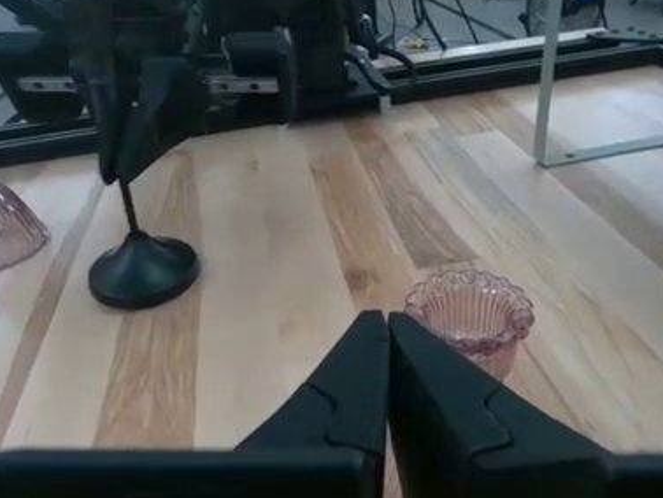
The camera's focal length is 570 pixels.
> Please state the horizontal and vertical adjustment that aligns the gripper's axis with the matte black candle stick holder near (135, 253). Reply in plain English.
The sideways and vertical offset from the gripper's axis to the matte black candle stick holder near (135, 253) is 13.4 centimeters left and 7.8 centimeters down.
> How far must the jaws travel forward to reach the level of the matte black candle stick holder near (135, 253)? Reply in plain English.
The forward distance from the fingertips along the tool axis to the matte black candle stick holder near (135, 253) is 23.3 centimeters.
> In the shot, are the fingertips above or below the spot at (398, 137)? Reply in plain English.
The fingertips appear below the spot at (398, 137) in the shot.
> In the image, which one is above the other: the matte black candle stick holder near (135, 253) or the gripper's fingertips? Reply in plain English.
The matte black candle stick holder near (135, 253) appears above the gripper's fingertips in the image.
